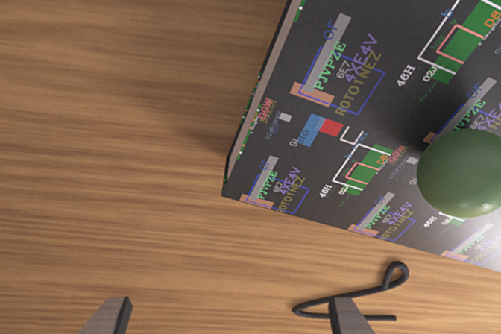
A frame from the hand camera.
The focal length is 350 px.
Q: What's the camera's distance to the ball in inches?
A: around 5.5 inches
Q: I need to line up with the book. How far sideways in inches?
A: 2.6 inches to the right
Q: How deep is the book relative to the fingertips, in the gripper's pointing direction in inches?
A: around 3.2 inches
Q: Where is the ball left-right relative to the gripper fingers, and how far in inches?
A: 3.7 inches to the right
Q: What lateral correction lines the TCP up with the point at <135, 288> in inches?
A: 4.2 inches to the left
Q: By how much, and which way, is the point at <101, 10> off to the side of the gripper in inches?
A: 2.5 inches to the left
